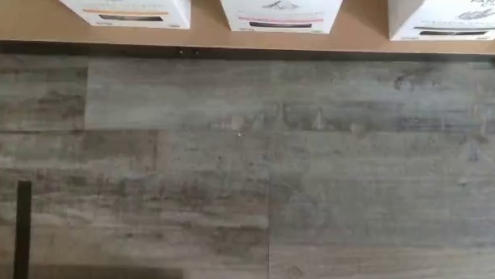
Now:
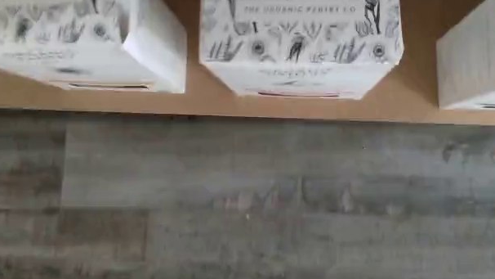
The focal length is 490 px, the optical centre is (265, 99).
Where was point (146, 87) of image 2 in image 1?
[161, 18]
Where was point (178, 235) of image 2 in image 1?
[182, 150]
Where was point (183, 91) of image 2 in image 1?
[188, 27]
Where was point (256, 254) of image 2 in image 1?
[246, 163]
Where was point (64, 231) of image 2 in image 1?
[87, 148]
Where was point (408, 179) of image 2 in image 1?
[367, 103]
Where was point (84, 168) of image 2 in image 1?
[103, 97]
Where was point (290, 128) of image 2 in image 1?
[273, 64]
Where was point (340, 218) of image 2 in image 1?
[313, 134]
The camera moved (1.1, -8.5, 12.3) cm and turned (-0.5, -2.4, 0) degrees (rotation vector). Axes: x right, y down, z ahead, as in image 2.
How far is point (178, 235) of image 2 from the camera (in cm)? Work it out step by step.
Same point in image 1: (182, 150)
Lens distortion: small
Without the rotation = (182, 150) rotated by (0.5, 2.4, 0) degrees = (203, 145)
Disparity in y = 145 - 235 = -90 px
Pixels from centre = 145 - 99 = 46 px
Depth = (focal length * move down - pixels from centre * move ahead) / disparity = (490 * (-8.5) - 46 * 12.3) / (-90) = (-4165 - 565.8) / (-90) = -4730.8 / (-90) = 52.6 cm
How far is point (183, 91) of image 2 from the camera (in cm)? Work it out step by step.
Same point in image 1: (188, 27)
Lens distortion: small
Without the rotation = (188, 27) rotated by (0.5, 2.4, 0) degrees = (209, 23)
Disparity in y = 23 - 91 = -68 px
Pixels from centre = 23 - 99 = -76 px
Depth = (focal length * move down - pixels from centre * move ahead) / disparity = (490 * (-8.5) - (-76) * 12.3) / (-68) = (-4165 - (-934.8)) / (-68) = -3230.2 / (-68) = 47.5 cm
